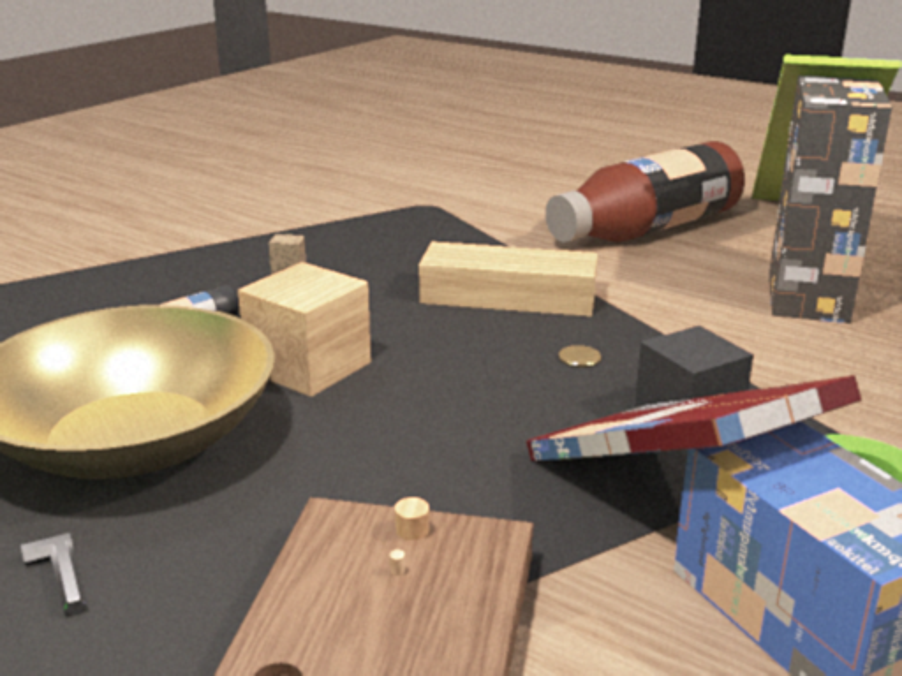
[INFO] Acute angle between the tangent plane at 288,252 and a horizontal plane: 88°
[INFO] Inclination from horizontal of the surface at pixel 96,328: 63°
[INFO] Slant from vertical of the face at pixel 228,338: 30°
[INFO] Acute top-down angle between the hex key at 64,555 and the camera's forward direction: 26°
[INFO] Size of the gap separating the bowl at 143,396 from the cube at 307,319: 9 mm
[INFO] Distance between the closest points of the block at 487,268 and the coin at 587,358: 42 mm
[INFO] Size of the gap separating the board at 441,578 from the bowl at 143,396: 50 mm
